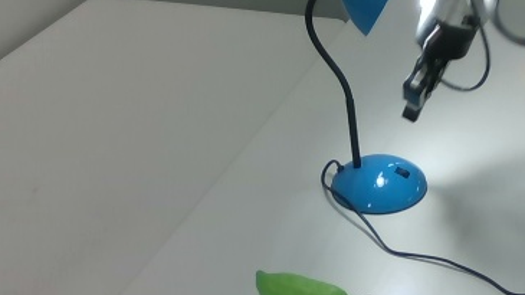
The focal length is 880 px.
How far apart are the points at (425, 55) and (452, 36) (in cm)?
4.6
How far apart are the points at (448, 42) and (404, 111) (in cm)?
14.9
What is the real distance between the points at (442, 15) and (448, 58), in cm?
6.4
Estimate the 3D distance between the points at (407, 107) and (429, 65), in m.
0.094
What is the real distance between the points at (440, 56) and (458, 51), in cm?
2.3
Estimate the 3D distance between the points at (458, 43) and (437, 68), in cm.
5.4
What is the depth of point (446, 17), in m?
1.057
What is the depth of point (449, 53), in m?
1.098
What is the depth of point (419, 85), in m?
1.121
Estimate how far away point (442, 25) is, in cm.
109.9
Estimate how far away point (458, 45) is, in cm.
109.1
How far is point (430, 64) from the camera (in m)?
1.110
